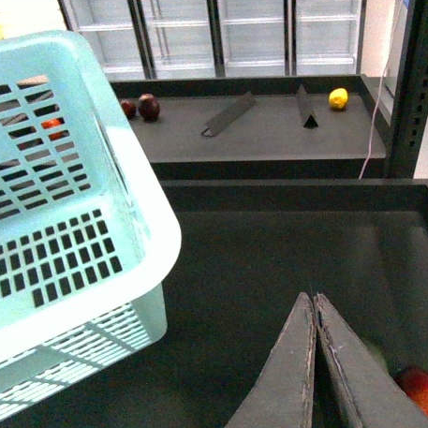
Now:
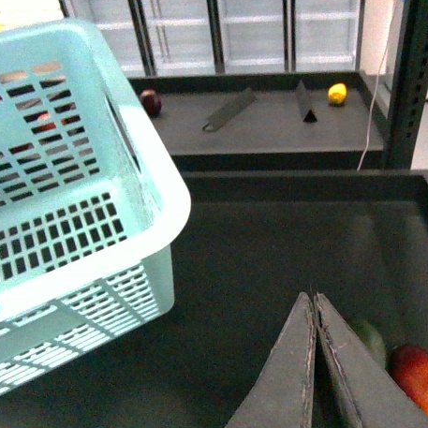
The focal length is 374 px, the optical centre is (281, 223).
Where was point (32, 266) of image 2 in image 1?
[17, 288]
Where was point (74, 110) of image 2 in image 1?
[62, 126]
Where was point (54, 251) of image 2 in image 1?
[41, 272]
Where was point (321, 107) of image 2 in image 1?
[322, 111]
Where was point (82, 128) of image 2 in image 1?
[72, 144]
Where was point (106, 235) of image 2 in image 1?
[96, 255]
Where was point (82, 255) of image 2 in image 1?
[71, 277]
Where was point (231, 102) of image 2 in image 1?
[231, 106]
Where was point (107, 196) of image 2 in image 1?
[98, 213]
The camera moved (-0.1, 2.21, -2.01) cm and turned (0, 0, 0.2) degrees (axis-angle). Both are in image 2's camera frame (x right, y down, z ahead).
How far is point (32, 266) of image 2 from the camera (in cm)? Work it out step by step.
In image 1: (17, 288)
Lens distortion: small
Corrected for the turn = (17, 288) rotated by (0, 0, -0.2) degrees = (17, 289)
Disparity in y = 289 - 266 = 23 px
Pixels from centre = 289 - 223 = 66 px
Depth = (focal length * move down - pixels from centre * move ahead) / disparity = (374 * 2.21 - 66 * (-2.01)) / 23 = (826.54 - (-132.66)) / 23 = 959.2 / 23 = 41.7 cm
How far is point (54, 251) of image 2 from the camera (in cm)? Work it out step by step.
In image 1: (41, 272)
Lens distortion: small
Corrected for the turn = (41, 272) rotated by (0, 0, -0.2) degrees = (41, 273)
Disparity in y = 273 - 251 = 22 px
Pixels from centre = 273 - 223 = 50 px
Depth = (focal length * move down - pixels from centre * move ahead) / disparity = (374 * 2.21 - 50 * (-2.01)) / 22 = (826.54 - (-100.5)) / 22 = 927.04 / 22 = 42.1 cm
